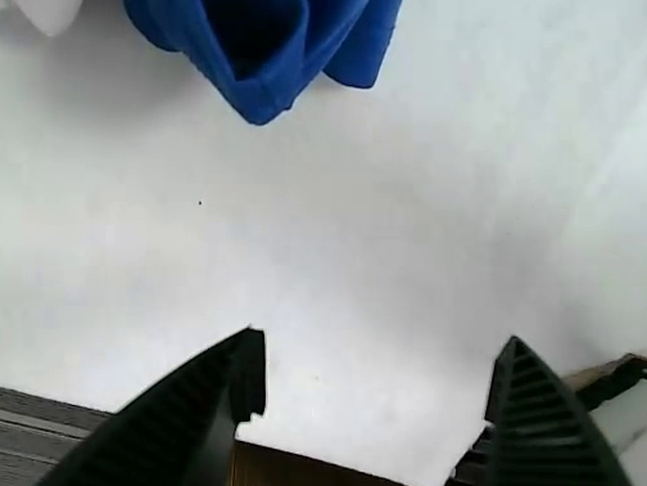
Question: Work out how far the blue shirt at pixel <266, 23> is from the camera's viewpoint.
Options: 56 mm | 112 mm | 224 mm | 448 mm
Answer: 112 mm

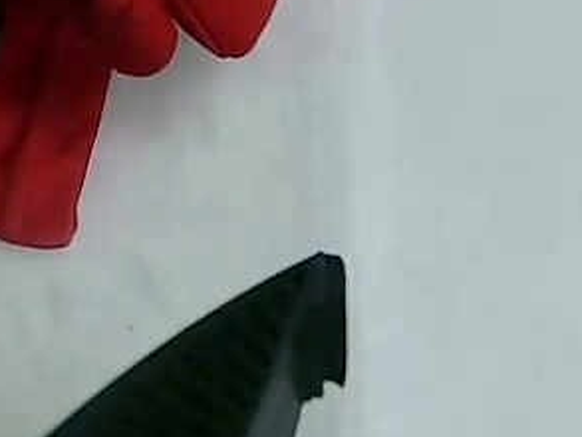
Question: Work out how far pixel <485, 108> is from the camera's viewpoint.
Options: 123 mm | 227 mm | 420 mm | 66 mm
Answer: 227 mm

